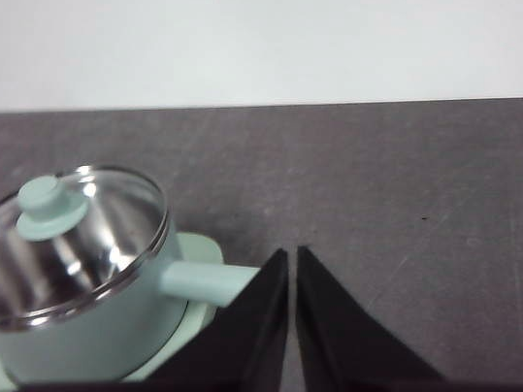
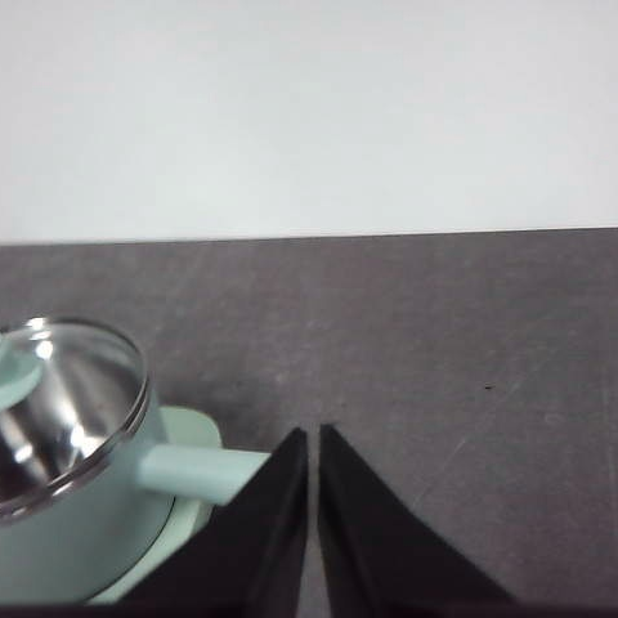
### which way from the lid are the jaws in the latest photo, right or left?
right

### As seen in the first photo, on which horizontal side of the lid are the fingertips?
right

